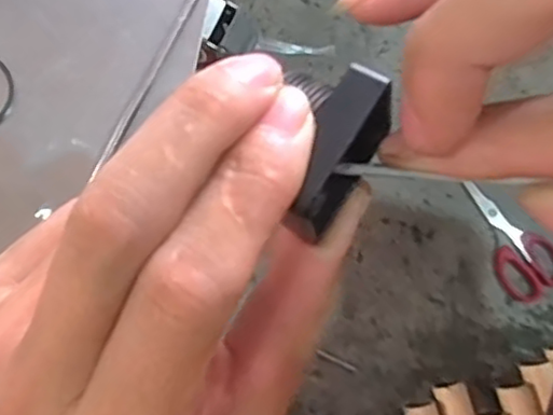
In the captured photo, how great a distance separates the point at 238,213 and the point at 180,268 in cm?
1.6

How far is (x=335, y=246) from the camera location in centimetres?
16.9

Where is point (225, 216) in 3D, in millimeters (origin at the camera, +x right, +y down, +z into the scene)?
(-10, 1, 127)

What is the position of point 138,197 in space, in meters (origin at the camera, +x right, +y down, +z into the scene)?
(-0.025, -0.002, 0.120)

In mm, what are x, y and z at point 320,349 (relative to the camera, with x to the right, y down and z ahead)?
(35, 129, 659)

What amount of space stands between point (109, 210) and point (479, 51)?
7.2cm

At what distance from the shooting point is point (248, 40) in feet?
1.96

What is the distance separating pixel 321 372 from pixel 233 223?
54.5 centimetres

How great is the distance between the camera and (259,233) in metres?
0.13

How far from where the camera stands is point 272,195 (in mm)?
132

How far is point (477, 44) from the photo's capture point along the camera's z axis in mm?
126

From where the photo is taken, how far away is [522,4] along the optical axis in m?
0.12

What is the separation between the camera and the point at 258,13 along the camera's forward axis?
682 mm

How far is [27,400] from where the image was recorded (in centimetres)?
13.1

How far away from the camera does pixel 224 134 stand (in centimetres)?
12.7
